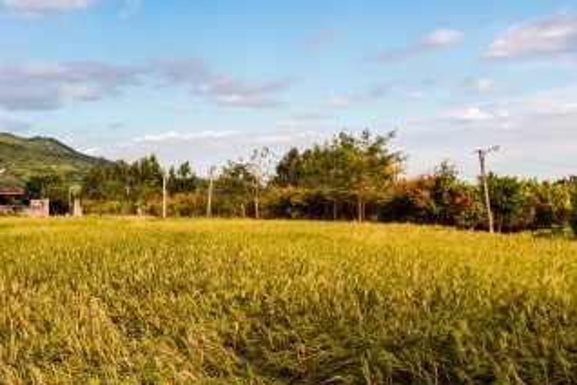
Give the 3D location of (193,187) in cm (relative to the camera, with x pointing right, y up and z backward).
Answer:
(-1220, 47, -6865)

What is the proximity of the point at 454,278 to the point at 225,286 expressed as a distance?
7.83 ft

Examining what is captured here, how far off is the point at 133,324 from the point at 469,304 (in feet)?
8.82

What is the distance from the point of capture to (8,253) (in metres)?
8.27

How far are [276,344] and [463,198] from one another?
1143 inches

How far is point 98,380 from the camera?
275cm

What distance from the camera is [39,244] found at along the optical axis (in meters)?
10.2

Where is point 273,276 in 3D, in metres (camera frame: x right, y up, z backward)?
(-0.22, -0.97, -6.45)

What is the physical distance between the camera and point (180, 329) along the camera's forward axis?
13.5 ft

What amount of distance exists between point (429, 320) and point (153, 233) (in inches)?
461

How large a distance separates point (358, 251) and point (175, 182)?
5968 centimetres

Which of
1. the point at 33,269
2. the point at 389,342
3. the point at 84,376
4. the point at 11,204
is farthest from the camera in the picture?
the point at 11,204

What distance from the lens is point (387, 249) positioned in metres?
10.5

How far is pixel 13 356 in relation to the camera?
2990 mm

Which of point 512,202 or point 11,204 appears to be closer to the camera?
point 512,202

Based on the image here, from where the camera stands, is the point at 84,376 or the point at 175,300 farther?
the point at 175,300

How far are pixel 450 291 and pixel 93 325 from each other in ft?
10.6

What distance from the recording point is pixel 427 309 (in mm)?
4702

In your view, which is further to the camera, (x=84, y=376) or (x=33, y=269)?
(x=33, y=269)

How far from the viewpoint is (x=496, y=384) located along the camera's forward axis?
3006 mm

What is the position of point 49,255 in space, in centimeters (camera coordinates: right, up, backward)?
(-377, -102, -816)

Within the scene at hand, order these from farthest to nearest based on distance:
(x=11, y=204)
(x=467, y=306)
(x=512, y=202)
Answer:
(x=11, y=204) → (x=512, y=202) → (x=467, y=306)

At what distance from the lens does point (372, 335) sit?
3.91 meters
